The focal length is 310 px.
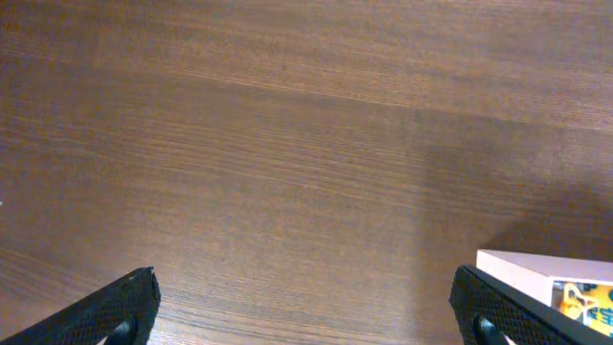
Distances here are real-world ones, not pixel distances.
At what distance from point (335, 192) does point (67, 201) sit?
31.2cm

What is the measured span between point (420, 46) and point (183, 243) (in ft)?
1.117

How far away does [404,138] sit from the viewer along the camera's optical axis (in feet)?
1.092

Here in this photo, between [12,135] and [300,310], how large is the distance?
1.310ft

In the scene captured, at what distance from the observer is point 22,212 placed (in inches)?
14.32

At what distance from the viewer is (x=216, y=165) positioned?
0.348 m

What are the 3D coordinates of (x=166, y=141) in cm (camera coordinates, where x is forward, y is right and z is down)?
(35.5, -16.3, -3.7)

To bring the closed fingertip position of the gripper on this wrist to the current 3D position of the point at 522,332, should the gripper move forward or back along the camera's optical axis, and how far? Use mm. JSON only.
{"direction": "back", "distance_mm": 29}

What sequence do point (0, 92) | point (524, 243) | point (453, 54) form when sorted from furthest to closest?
1. point (0, 92)
2. point (453, 54)
3. point (524, 243)

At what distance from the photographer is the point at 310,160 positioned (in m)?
0.340

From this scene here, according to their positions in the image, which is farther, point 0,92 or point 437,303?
point 0,92

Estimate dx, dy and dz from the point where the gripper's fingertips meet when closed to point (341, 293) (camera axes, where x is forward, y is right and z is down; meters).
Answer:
(0.231, 0.036, 0.093)

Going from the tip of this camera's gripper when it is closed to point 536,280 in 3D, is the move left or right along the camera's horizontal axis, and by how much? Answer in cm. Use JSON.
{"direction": "right", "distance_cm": 17.1}

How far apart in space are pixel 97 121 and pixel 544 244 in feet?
1.675

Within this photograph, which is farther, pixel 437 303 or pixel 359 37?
pixel 359 37

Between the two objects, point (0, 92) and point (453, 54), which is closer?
point (453, 54)

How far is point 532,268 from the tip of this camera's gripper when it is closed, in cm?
23.9

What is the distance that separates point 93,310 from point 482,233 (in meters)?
0.340

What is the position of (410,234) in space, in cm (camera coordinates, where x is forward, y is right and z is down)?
(32.5, 10.7, 6.4)

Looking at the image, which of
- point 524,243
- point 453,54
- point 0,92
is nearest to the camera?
point 524,243

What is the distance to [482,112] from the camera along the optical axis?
1.077ft

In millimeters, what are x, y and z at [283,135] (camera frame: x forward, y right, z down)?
(344, -27, -42)

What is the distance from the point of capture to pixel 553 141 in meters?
0.320

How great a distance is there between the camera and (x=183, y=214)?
1.139ft

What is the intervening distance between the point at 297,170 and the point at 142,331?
0.854 ft

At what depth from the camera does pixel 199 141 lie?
0.352 metres

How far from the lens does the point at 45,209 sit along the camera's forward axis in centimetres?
36.2
